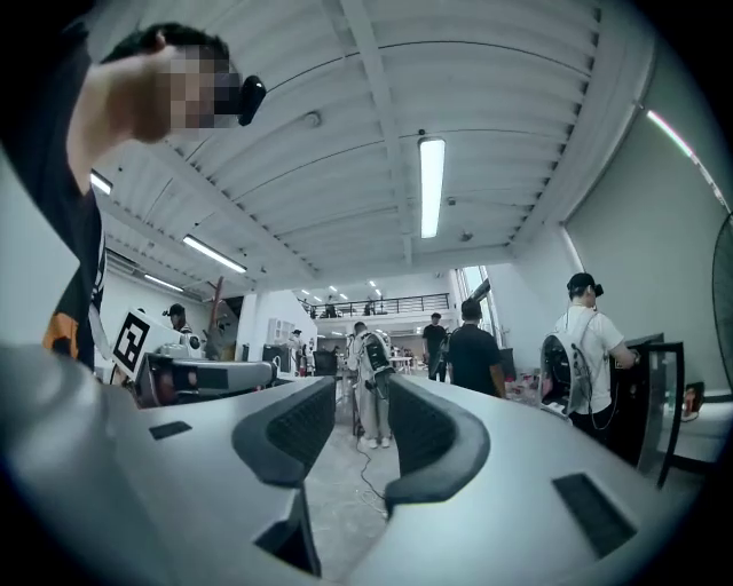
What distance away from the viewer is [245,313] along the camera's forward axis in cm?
389.2

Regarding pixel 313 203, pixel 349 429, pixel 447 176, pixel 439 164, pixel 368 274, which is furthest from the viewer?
pixel 368 274

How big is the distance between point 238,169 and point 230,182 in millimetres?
219

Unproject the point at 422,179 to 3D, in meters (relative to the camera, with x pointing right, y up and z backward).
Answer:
(0.466, 0.909, -1.241)

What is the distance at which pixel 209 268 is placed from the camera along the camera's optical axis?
305.4 centimetres

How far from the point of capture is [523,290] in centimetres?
246.5

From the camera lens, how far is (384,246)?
278.6cm

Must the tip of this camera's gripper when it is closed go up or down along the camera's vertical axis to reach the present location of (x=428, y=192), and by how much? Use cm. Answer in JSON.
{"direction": "up", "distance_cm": 91.2}

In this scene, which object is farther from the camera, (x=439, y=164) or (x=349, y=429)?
(x=349, y=429)

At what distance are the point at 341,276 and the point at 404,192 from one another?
81.89 inches

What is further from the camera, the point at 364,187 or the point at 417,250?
the point at 417,250

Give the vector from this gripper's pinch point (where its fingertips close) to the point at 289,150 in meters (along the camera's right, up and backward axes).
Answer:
(-0.684, 1.313, -1.129)

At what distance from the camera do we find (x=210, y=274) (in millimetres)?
3284

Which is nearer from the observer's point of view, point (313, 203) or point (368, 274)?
point (313, 203)

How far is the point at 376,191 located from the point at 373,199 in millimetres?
115

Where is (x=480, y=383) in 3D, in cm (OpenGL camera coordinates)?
(87.3, -72.1, -106.7)

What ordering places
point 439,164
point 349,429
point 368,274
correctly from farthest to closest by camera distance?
point 368,274
point 349,429
point 439,164

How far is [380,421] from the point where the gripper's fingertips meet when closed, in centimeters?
246.0

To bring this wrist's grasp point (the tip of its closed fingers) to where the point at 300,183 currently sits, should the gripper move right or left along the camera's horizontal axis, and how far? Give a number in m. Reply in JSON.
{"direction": "left", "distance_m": 0.683}

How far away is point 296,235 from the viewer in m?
2.43

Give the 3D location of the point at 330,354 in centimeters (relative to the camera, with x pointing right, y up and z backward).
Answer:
(-66.6, -123.9, -312.3)

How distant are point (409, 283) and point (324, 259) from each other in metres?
2.62

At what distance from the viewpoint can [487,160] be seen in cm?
126.7

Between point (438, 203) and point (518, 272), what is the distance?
246.7cm

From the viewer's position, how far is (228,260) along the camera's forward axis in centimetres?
227.9

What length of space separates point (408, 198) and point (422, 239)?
0.93m

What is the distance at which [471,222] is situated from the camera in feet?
7.12
